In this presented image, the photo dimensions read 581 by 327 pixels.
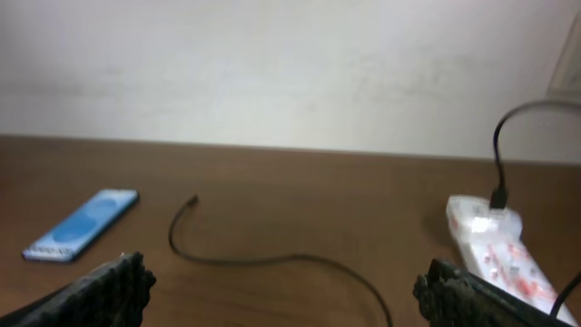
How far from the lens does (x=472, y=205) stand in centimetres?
35.7

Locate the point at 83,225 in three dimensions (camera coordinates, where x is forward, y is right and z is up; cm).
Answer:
(43.4, -30.4, -9.4)

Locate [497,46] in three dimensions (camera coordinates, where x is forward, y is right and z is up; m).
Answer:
(0.502, 0.362, 0.199)

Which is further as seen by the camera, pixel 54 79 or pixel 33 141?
pixel 33 141

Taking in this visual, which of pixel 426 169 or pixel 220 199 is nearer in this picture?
pixel 220 199

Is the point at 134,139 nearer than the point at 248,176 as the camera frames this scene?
No

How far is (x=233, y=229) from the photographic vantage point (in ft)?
1.404

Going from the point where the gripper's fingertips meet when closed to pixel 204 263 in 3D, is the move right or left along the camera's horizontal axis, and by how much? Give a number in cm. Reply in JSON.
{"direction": "left", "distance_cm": 10.5}

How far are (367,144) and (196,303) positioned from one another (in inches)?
17.91

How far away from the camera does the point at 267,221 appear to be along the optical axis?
0.442m

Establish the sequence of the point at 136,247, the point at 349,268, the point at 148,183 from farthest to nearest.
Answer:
the point at 148,183 > the point at 136,247 > the point at 349,268

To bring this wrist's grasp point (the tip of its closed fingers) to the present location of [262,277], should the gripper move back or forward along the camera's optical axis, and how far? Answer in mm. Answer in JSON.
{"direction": "forward", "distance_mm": 254}

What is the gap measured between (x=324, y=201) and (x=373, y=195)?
84 mm

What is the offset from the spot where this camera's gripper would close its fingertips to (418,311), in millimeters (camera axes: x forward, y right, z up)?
(207, 135, -118)

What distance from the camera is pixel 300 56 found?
0.573 meters

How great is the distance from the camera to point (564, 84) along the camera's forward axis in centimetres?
50.4

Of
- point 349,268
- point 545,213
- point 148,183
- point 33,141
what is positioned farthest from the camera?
point 33,141

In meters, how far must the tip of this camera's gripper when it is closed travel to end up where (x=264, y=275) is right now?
0.276

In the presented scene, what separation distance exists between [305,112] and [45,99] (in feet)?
2.175

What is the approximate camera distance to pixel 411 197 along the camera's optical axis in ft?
1.580

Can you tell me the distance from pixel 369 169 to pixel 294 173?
0.146m

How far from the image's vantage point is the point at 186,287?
1.113 feet

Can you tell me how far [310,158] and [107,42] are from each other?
0.509 meters

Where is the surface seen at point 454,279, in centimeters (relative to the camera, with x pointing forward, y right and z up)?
(7.9, 4.5, -3.1)

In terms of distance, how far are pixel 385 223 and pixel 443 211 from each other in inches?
3.91

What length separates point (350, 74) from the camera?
1.869 feet

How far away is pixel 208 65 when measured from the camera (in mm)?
618
